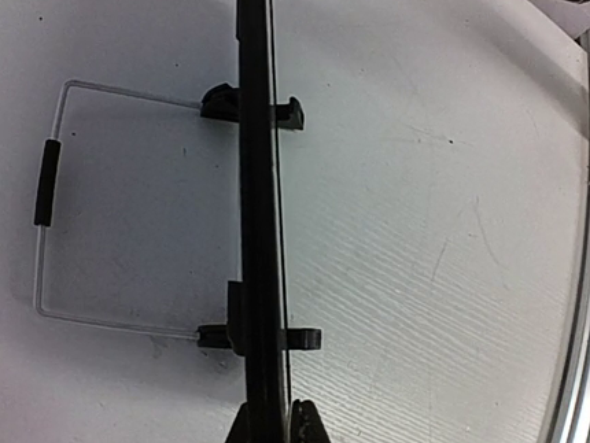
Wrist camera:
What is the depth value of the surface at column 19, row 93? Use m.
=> 0.274 m
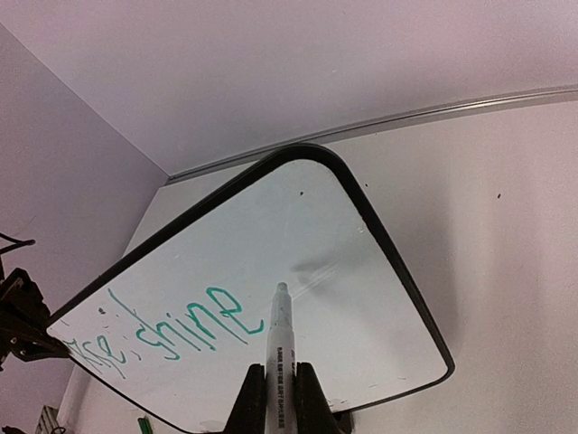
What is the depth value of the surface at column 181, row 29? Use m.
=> 0.437 m
